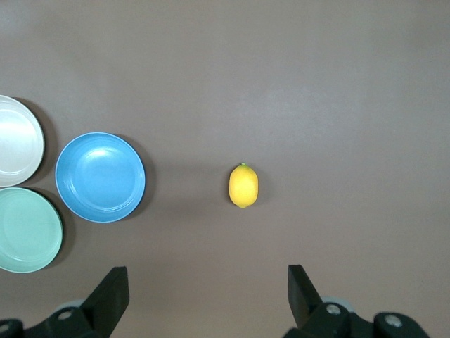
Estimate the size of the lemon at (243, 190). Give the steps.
True span: about 9.3 cm
Endpoints: (243, 163), (243, 208)
Apparent span = 208 - 163 = 45 px
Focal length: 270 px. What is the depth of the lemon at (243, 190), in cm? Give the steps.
Distance = focal length * true span / apparent span = 270 * 9.3 / 45 = 55.8 cm
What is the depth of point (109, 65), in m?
0.578
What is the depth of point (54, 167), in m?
0.608
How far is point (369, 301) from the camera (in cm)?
61.9
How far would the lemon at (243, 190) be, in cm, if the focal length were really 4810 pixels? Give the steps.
Distance = focal length * true span / apparent span = 4810 * 9.3 / 45 = 994.1 cm
